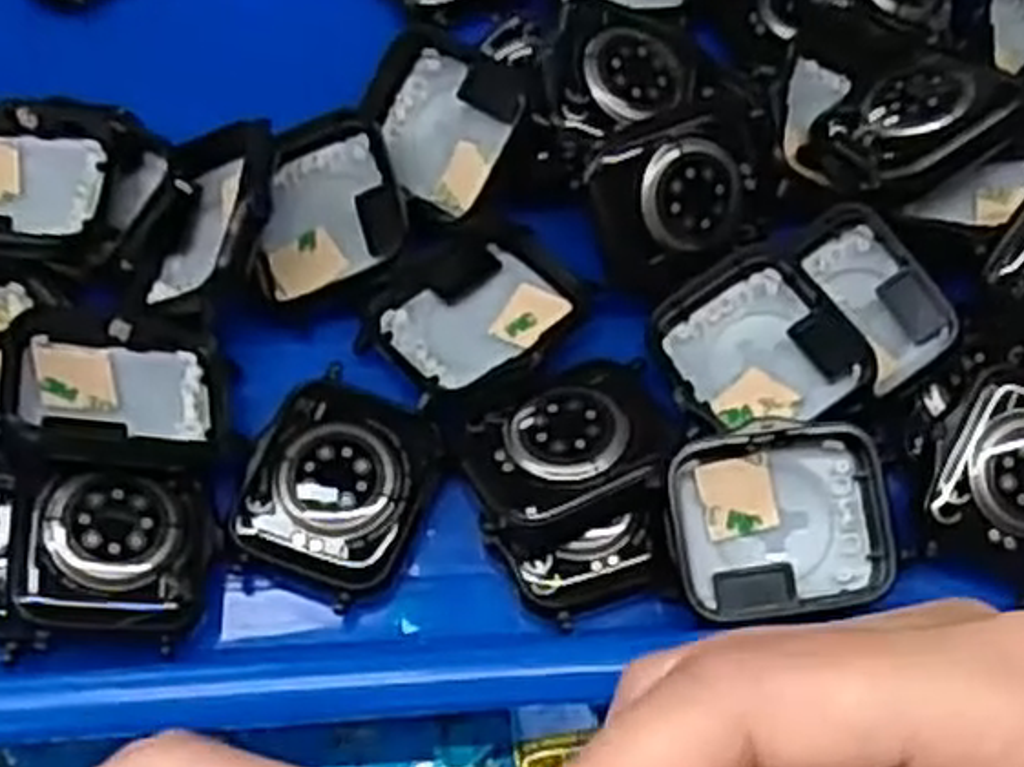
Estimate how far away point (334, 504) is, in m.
0.258
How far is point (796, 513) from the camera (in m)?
0.249
